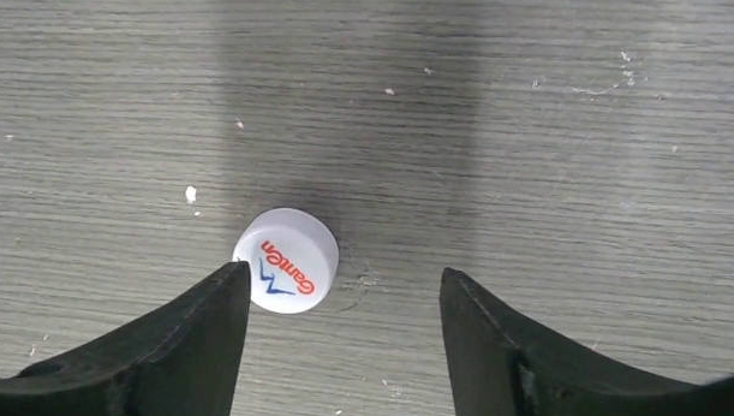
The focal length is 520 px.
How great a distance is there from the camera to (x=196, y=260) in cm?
17.3

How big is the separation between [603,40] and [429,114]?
0.05 metres

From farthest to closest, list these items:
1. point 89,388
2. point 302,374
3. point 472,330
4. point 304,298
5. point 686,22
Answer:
point 302,374 → point 304,298 → point 686,22 → point 472,330 → point 89,388

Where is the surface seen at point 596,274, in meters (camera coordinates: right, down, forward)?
(0.070, 0.020, 0.159)

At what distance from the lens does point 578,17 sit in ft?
0.44

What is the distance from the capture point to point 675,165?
14.4cm

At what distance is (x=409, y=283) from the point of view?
0.17 metres

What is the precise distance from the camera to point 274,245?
152 millimetres

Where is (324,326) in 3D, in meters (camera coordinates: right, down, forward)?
(-0.015, 0.041, 0.177)

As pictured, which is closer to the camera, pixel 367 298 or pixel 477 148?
pixel 477 148

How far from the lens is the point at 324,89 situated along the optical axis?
14.6 cm

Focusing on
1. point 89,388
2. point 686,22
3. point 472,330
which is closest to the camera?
point 89,388

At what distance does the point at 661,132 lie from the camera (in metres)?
0.14

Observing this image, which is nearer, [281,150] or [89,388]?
[89,388]

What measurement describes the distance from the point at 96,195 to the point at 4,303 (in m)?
0.07

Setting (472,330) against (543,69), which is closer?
(472,330)

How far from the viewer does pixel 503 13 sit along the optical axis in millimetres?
134

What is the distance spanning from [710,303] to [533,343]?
103 mm

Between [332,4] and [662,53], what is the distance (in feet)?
0.28

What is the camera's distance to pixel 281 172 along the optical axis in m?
0.16

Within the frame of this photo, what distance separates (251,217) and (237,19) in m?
0.06

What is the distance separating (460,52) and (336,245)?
68 millimetres

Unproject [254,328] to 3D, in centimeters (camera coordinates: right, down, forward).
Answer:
(-4.0, 4.3, 18.1)
